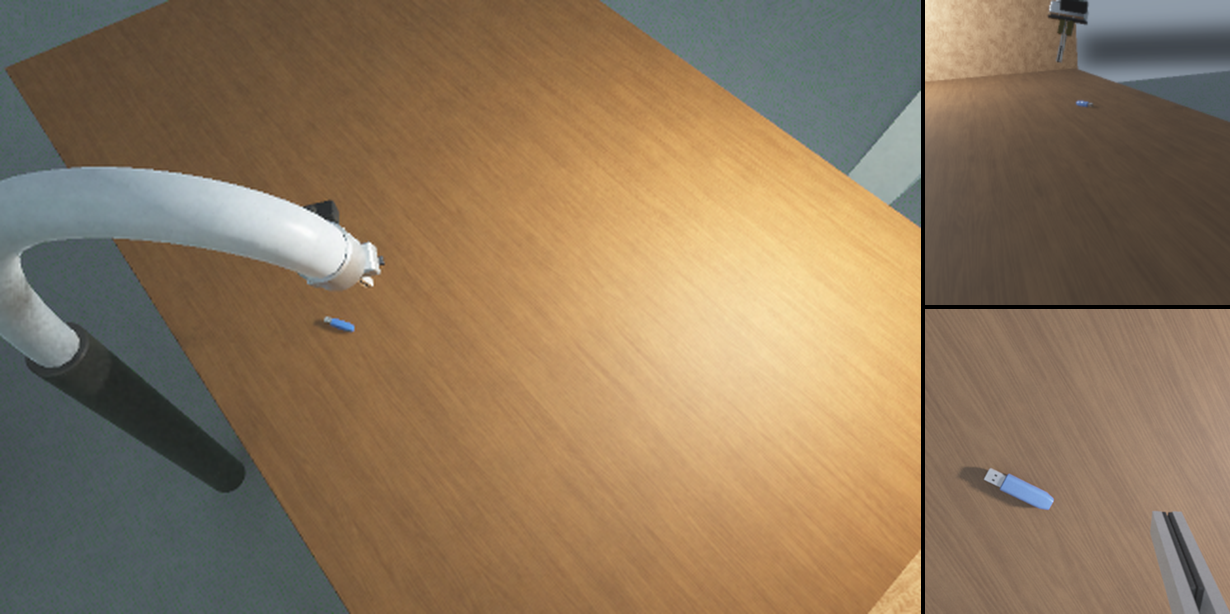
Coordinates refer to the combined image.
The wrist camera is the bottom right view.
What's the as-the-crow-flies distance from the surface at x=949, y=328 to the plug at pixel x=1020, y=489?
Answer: About 11.5 cm
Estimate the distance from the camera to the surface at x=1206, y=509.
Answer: About 23.5 cm
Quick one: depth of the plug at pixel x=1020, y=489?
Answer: About 20.0 cm
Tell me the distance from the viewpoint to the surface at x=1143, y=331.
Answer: About 21.4 cm
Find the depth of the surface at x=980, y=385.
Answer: About 20.1 cm
